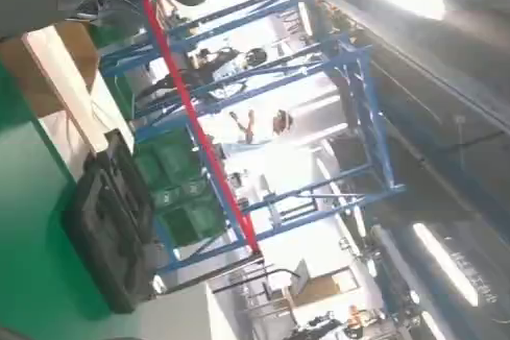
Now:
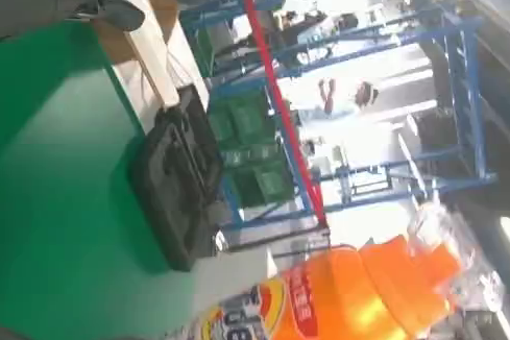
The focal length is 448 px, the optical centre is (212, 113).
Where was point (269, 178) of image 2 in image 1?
[200, 214]
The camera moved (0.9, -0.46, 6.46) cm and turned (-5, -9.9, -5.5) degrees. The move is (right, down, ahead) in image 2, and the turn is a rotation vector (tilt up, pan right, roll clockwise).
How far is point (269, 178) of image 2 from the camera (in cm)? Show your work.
Same point in image 1: (200, 214)
Lens distortion: small
Corrected for the turn = (200, 214) rotated by (5, 9.9, 5.5) degrees = (270, 176)
Shift in y = 176 - 178 = -2 px, too small to triangulate
Estimated depth ≈ 307.2 cm
